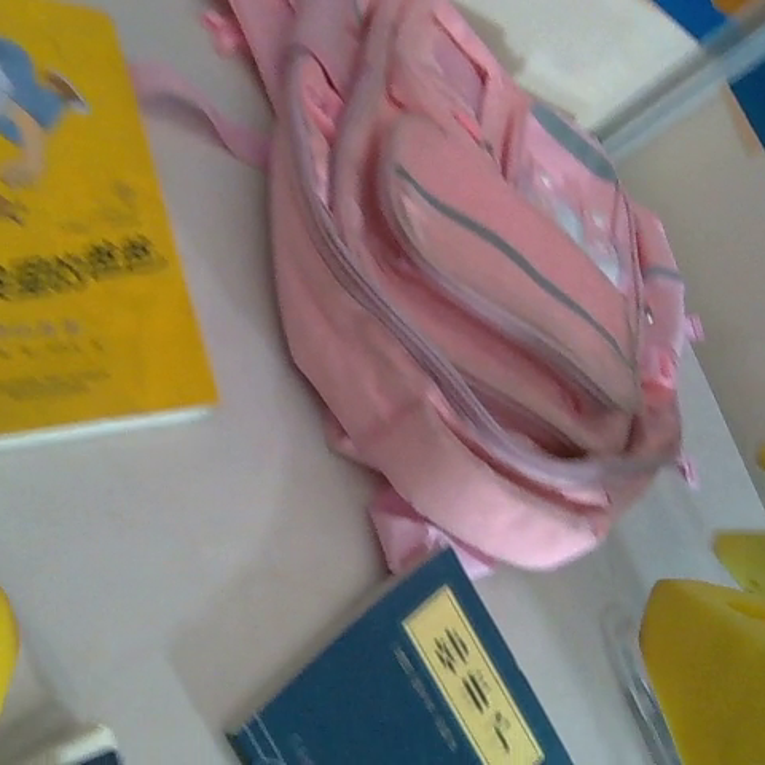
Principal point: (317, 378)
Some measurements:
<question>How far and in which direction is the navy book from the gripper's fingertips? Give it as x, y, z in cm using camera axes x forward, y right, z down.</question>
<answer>(18.0, 4.3, 9.9)</answer>
